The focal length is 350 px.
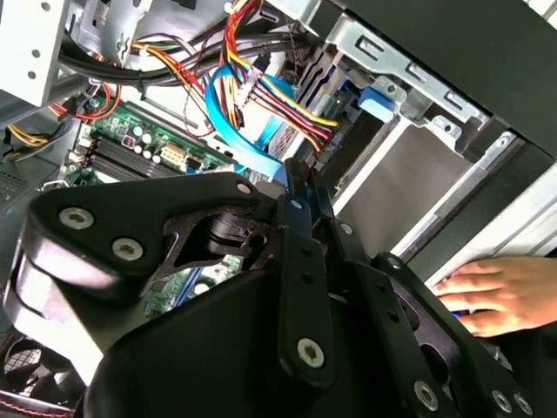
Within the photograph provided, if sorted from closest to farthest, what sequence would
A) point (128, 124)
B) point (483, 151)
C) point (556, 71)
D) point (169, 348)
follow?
point (169, 348)
point (556, 71)
point (483, 151)
point (128, 124)

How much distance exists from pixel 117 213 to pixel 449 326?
0.312ft

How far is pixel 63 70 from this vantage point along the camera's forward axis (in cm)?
25.1

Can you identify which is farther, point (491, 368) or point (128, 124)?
point (128, 124)

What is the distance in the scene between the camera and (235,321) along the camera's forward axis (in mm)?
73

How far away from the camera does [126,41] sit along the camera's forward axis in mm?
238

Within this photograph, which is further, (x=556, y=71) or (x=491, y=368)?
(x=556, y=71)

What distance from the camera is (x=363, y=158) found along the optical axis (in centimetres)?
18.5

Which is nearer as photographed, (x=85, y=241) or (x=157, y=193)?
(x=85, y=241)

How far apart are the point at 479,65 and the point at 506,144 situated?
0.04 metres

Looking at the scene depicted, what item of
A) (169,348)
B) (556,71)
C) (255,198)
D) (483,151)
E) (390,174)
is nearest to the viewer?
(169,348)

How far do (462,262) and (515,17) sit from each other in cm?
35.1

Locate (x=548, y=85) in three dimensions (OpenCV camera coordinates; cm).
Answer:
(11.4, -5.1, 14.4)

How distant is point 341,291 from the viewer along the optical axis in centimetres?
10.2

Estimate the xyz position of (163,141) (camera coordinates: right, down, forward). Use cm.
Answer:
(-10.6, -6.1, 31.9)

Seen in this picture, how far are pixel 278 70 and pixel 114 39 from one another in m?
0.12

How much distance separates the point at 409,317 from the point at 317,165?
0.318 feet

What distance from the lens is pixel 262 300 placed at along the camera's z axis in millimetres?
82

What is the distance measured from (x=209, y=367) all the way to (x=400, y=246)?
0.16m

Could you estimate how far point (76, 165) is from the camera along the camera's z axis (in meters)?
0.33

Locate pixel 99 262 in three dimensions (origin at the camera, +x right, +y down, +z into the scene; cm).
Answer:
(-3.3, 1.0, 6.4)

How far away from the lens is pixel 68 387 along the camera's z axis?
0.32 metres

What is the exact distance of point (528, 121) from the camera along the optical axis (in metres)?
0.15
